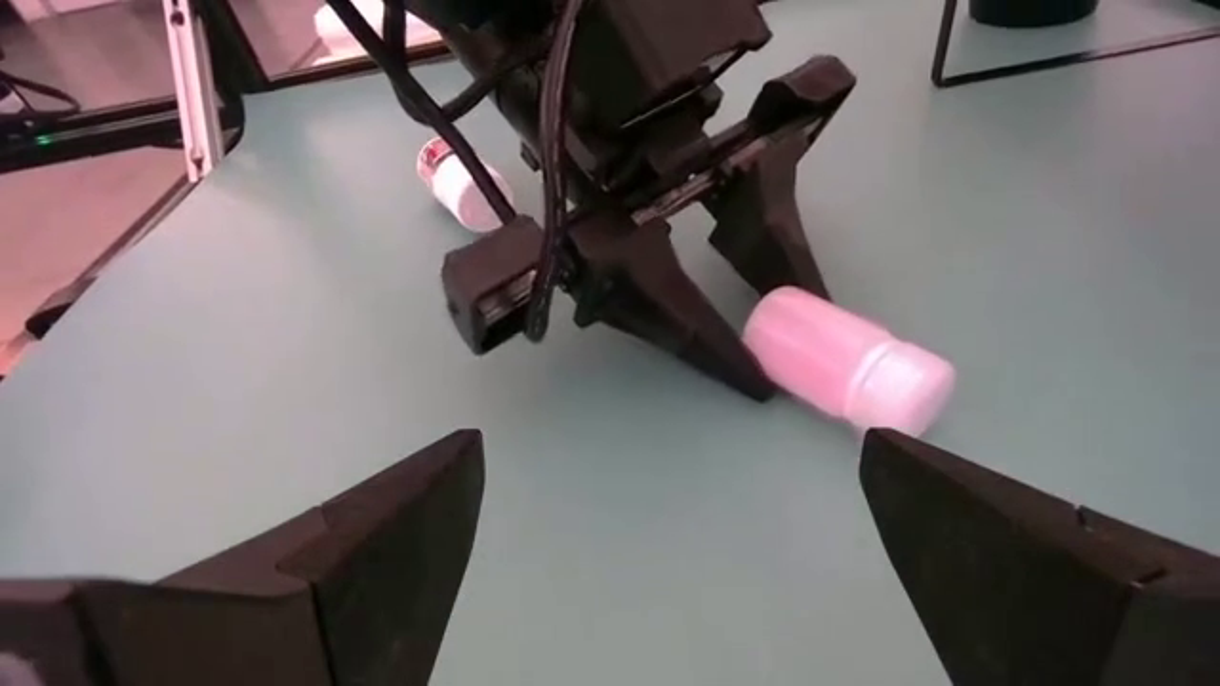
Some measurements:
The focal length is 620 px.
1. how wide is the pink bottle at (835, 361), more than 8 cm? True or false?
False.
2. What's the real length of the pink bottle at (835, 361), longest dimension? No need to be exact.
7 cm.
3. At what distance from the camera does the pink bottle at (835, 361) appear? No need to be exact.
20 cm.
